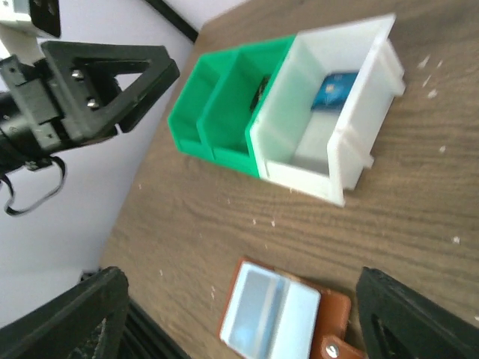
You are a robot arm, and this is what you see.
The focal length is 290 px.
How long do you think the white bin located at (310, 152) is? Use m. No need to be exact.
0.19 metres
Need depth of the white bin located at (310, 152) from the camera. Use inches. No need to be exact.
15 inches
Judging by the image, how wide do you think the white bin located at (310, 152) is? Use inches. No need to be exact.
5 inches
